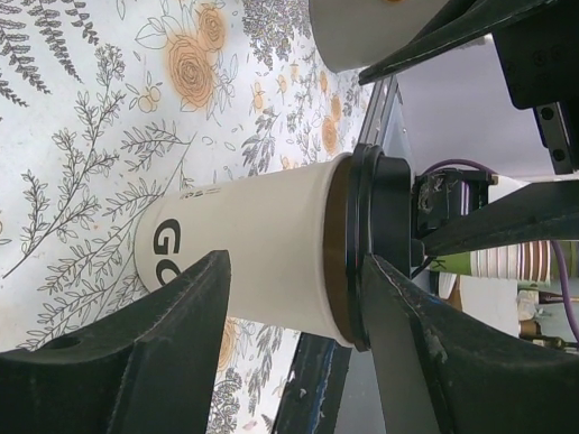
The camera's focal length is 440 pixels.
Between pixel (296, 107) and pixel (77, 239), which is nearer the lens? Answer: Pixel (77, 239)
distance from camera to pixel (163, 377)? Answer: Approx. 8.0 cm
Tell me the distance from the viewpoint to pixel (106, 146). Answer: Approx. 21.6 cm
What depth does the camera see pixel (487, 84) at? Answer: Approx. 67.1 cm
